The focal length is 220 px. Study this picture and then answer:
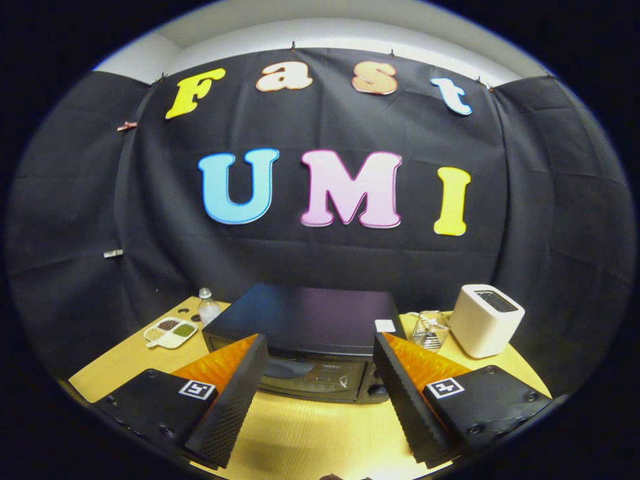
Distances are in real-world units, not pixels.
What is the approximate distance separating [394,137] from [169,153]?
946 millimetres

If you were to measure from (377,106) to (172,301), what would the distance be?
1.297 meters

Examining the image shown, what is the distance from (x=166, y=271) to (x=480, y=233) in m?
1.373

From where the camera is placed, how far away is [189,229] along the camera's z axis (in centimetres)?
75.1

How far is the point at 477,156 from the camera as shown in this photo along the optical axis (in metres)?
0.714

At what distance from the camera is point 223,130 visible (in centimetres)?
71.2

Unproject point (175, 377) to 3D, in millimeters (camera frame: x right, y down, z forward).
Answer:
(-65, 69, 62)

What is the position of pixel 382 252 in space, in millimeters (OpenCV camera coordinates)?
(231, 51, 788)

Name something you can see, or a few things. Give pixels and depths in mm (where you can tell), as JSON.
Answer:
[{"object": "glass", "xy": [430, 330]}, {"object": "white toaster", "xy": [485, 320], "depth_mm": 361}, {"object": "wooden table", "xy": [300, 433]}, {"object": "tray", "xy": [171, 331], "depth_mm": 469}, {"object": "oven", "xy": [303, 327], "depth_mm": 312}, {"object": "bottle", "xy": [209, 307], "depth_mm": 428}]

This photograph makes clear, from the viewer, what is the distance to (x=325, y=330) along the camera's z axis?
0.303 meters

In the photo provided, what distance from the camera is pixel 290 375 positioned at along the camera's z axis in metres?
0.247

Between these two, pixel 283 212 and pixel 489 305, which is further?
pixel 283 212

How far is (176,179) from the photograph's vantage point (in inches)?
28.86

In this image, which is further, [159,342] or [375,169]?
[375,169]

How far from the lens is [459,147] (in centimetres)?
71.4

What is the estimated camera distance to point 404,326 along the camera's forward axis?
572 mm

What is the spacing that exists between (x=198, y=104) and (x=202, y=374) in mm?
1107

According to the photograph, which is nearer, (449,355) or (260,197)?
(449,355)
